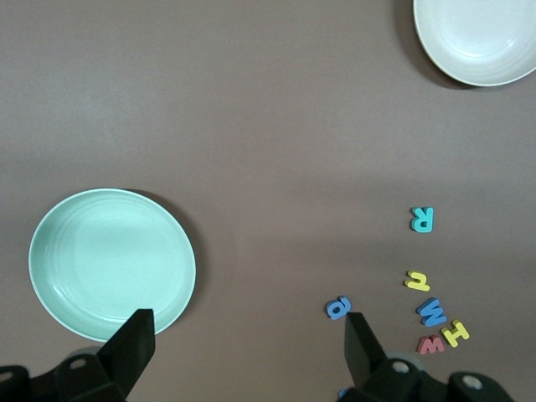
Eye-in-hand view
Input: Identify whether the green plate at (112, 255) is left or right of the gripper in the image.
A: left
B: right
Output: A
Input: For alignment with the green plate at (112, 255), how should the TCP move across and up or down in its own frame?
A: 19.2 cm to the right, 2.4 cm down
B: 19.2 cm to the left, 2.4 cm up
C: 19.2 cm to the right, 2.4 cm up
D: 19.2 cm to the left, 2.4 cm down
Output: D
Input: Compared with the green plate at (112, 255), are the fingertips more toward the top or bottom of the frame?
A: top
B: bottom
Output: B
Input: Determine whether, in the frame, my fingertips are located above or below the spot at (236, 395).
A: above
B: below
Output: A
